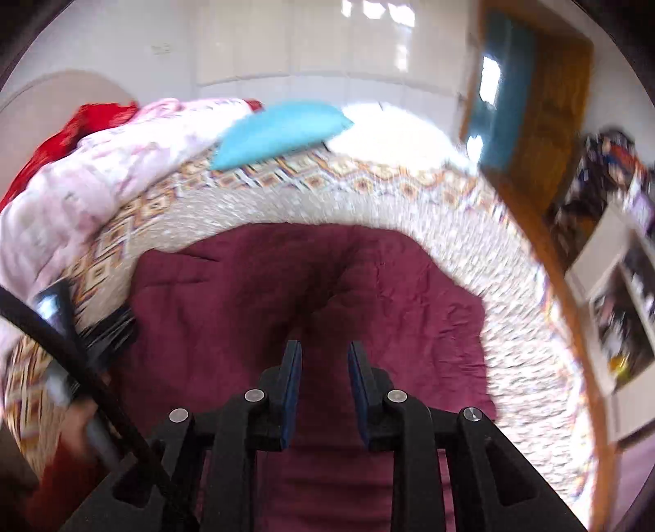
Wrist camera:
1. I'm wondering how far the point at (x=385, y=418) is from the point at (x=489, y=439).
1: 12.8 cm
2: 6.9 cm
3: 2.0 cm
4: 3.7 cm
4
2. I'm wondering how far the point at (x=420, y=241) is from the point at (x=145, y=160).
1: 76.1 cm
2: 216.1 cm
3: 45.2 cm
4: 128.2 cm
1
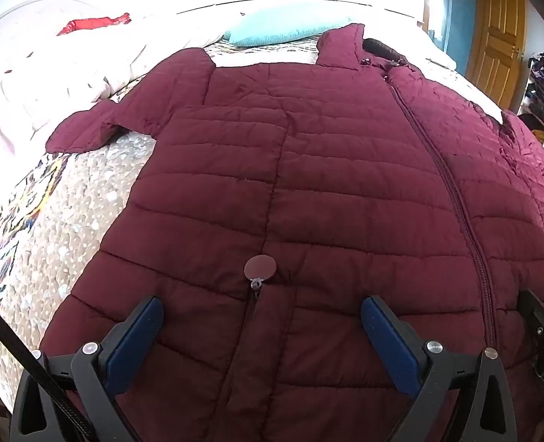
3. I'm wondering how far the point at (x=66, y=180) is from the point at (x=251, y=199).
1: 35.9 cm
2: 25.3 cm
2
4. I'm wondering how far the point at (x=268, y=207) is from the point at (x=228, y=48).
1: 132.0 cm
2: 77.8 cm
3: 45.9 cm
2
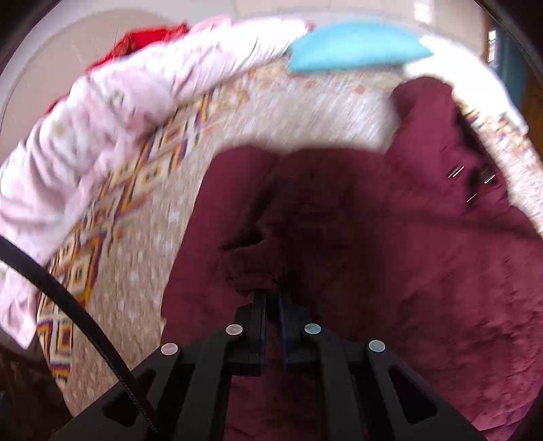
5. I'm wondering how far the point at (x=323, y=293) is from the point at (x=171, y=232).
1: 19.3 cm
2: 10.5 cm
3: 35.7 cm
1
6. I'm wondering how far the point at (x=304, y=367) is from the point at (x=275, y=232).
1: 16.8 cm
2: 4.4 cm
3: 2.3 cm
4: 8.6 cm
4
